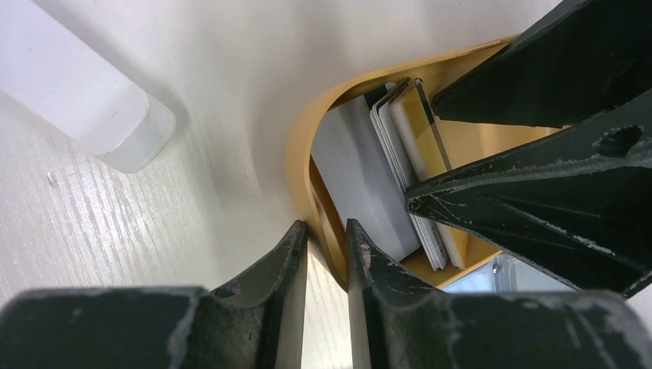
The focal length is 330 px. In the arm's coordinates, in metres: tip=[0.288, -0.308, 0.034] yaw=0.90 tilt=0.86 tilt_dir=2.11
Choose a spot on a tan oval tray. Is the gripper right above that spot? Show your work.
Tan oval tray: pixel (296, 147)
Where the gripper would land: (326, 226)
Offset right in the picture ≈ -0.017 m
Offset up in the picture ≈ 0.035 m
Picture right, in the arm's axes = (cos(yaw), sin(yaw)) = (cos(0.90), sin(0.90)) = (0.622, 0.783)
Picture up, in the arm's axes = (-sin(yaw), cos(yaw)) = (-0.783, 0.622)
Move = offset right × picture right + offset up × picture up = -0.017 × (0.622, 0.783) + 0.035 × (-0.783, 0.622) = (-0.038, 0.008) m
Target = tip + move = (0.288, -0.308) + (-0.038, 0.008) = (0.250, -0.300) m
Length of the move = √((-0.038)² + 0.008²) = 0.039 m
Lined up (within 0.02 m)? 0.039 ≥ 0.02, so no
